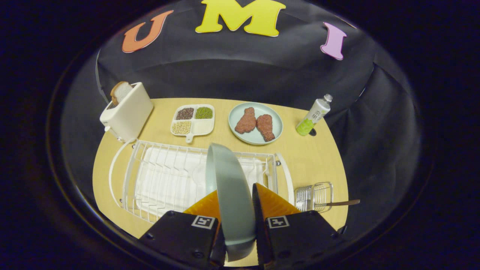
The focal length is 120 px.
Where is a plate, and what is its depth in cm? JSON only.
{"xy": [252, 138], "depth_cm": 43.2}
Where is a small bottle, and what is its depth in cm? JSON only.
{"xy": [320, 108], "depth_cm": 33.9}
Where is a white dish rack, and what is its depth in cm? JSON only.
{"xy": [164, 181], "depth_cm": 28.8}
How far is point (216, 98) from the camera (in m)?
0.630
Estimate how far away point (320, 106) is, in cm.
33.8
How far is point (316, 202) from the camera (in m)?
0.315
